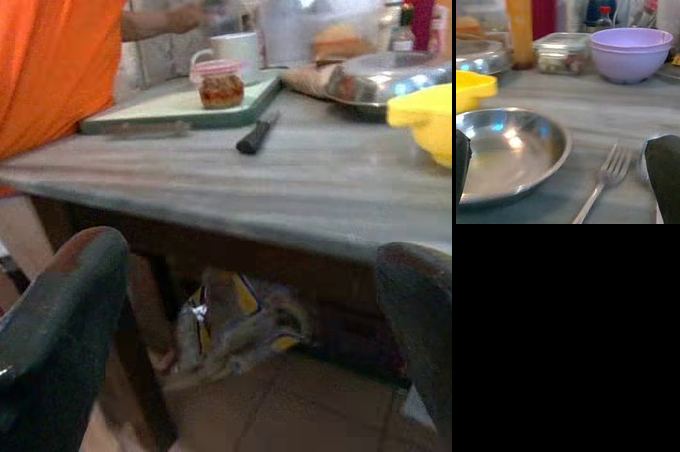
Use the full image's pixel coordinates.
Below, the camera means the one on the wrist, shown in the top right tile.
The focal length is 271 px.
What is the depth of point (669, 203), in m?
0.083
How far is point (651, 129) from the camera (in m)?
0.331
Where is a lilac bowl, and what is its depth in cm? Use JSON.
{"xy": [631, 54], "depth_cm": 42.9}
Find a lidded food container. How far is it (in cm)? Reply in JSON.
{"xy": [563, 50], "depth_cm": 50.3}
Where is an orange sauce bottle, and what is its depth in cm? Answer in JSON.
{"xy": [519, 26], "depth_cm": 53.8}
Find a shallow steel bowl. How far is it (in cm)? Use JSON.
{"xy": [496, 148], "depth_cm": 29.0}
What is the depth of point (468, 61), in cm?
46.8
